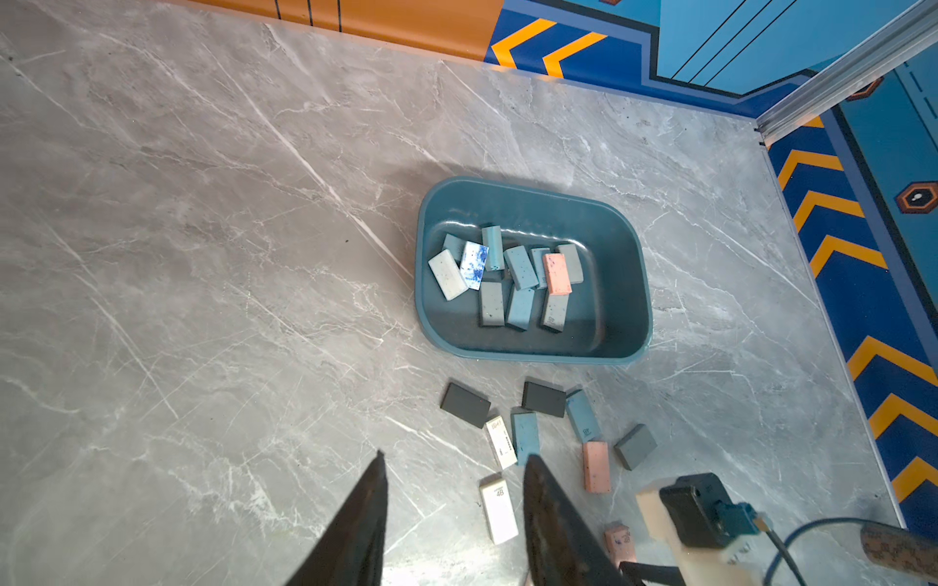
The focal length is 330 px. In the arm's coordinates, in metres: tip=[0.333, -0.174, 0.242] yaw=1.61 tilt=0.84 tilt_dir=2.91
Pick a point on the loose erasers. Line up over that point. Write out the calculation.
Loose erasers: pixel (525, 436)
Spot straight below the gripper: (387, 430)
Gap right in the picture ≈ 0.133 m
Gap up in the picture ≈ -0.006 m
Picture right, in the arm's axes = (cos(yaw), sin(yaw)) = (cos(1.61), sin(1.61)) = (-0.039, 0.999)
Picture up, in the arm's axes = (-sin(yaw), cos(yaw)) = (-0.999, -0.039)
Move = gap right × picture right + gap up × picture up = 0.133 × (-0.039, 0.999) + (-0.006) × (-0.999, -0.039) = (0.001, 0.133) m
Target = tip + move = (0.333, -0.174) + (0.001, 0.133) = (0.334, -0.041) m
Length of the move = √(0.001² + 0.133²) = 0.133 m
Already lined up (within 0.02 m)? 0.133 ≥ 0.02, so no
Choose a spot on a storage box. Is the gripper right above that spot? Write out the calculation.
Storage box: pixel (604, 289)
Spot straight below the gripper: (387, 430)
Gap right in the picture ≈ 0.244 m
Gap up in the picture ≈ 0.144 m
Picture right, in the arm's axes = (cos(yaw), sin(yaw)) = (cos(1.61), sin(1.61)) = (-0.039, 0.999)
Picture up, in the arm's axes = (-sin(yaw), cos(yaw)) = (-0.999, -0.039)
Move = gap right × picture right + gap up × picture up = 0.244 × (-0.039, 0.999) + 0.144 × (-0.999, -0.039) = (-0.153, 0.238) m
Target = tip + move = (0.333, -0.174) + (-0.153, 0.238) = (0.180, 0.064) m
Length of the move = √((-0.153)² + 0.238²) = 0.283 m
Lined up (within 0.02 m)? 0.283 ≥ 0.02, so no
